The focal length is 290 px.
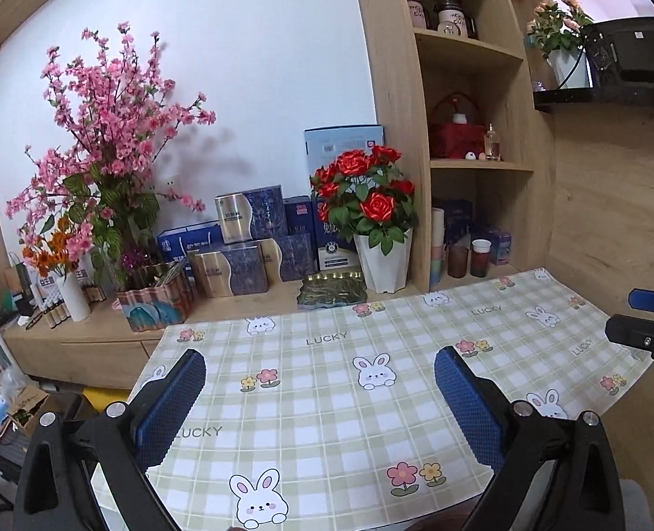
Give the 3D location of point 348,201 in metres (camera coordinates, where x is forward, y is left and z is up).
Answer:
(0.721, -0.056, 0.166)

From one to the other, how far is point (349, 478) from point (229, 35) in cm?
130.7

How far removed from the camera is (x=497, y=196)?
93.1 cm

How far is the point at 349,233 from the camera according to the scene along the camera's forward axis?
2.538ft

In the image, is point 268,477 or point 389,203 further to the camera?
point 389,203

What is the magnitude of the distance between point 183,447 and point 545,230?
3.838 feet

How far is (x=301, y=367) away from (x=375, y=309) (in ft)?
0.86

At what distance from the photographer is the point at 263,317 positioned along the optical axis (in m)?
0.78

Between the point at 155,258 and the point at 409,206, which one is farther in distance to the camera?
the point at 155,258

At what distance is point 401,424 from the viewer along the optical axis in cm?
38.7

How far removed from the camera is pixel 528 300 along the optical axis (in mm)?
644

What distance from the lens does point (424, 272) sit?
78.9cm

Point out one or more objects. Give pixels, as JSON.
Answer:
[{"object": "bin", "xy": [422, 529]}]

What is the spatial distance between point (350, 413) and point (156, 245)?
35.62 inches

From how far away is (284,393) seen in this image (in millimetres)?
476

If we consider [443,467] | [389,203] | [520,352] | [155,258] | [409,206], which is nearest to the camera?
[443,467]

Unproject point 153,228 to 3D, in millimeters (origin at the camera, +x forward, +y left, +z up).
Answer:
(1005, 711, 155)

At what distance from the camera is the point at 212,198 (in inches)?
39.29
